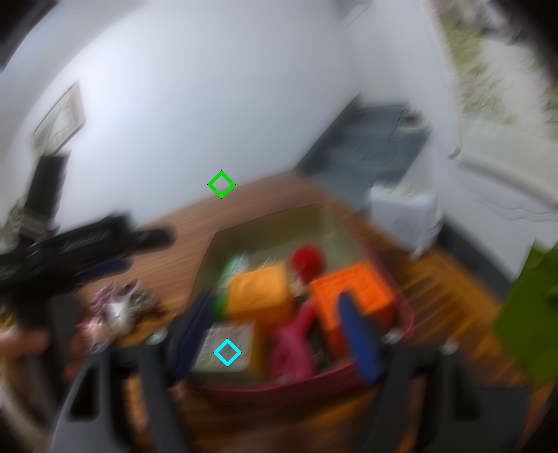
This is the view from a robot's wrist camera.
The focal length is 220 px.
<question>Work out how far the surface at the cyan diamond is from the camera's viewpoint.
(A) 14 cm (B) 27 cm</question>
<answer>A</answer>
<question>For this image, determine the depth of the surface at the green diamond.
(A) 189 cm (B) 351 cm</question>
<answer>A</answer>
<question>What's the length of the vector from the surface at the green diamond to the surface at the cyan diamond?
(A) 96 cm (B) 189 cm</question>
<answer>B</answer>
